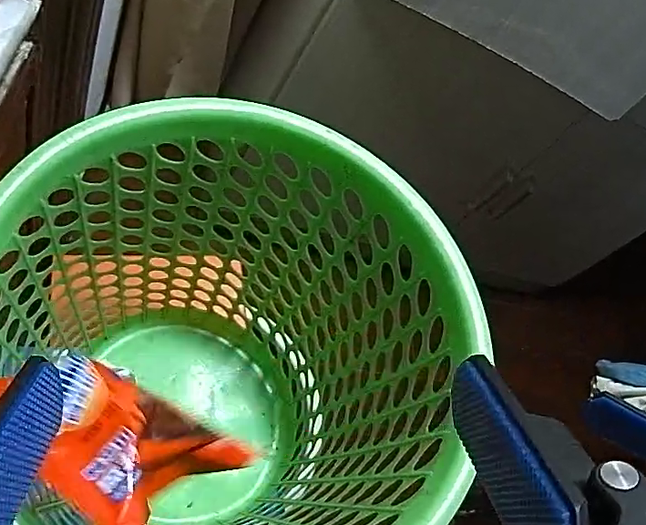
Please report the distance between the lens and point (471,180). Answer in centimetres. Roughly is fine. 74 cm
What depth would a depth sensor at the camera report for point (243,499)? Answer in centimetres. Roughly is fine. 43 cm
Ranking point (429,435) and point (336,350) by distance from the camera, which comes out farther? point (336,350)
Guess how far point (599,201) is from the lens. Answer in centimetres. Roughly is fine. 78 cm
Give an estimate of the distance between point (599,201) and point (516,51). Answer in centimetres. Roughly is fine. 37 cm
